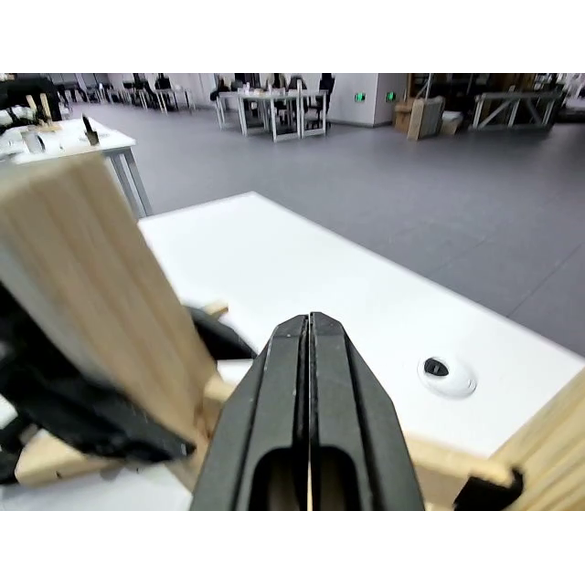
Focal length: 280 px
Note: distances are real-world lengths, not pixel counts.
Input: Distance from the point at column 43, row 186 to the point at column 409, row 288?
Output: approx. 418 millimeters
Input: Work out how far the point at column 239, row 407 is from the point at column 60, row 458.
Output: approx. 271 millimeters
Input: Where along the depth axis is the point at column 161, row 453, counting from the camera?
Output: approx. 91 millimeters
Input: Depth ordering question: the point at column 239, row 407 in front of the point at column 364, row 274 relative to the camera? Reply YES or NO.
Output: YES
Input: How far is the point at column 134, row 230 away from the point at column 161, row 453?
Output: approx. 75 millimeters
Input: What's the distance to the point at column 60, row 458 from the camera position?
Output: approx. 229 millimeters
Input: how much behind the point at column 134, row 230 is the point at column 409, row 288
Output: approx. 328 millimeters
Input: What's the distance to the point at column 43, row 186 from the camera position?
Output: approx. 69 millimeters
